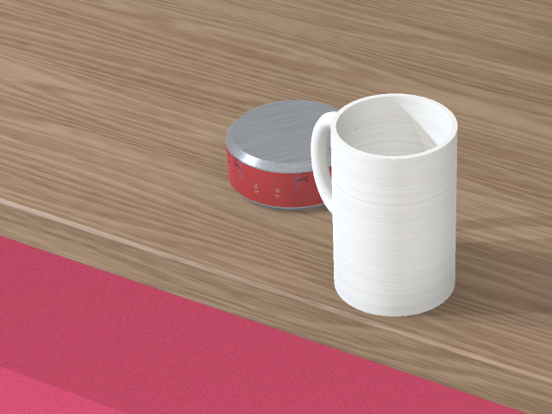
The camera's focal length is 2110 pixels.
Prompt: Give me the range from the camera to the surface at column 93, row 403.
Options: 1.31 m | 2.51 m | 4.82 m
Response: 2.51 m

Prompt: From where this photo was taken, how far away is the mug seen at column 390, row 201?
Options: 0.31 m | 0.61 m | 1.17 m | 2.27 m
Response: 1.17 m

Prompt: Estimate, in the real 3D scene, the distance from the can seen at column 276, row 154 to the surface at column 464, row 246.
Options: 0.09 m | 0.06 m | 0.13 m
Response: 0.13 m

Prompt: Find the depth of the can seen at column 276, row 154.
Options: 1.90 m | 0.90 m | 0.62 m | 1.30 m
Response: 1.30 m

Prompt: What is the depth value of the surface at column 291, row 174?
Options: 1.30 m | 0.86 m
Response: 1.30 m

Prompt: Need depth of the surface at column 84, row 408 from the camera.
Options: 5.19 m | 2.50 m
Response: 2.50 m

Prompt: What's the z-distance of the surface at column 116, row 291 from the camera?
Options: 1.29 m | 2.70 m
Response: 2.70 m

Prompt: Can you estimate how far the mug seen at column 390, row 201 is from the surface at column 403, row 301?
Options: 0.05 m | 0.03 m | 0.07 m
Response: 0.07 m

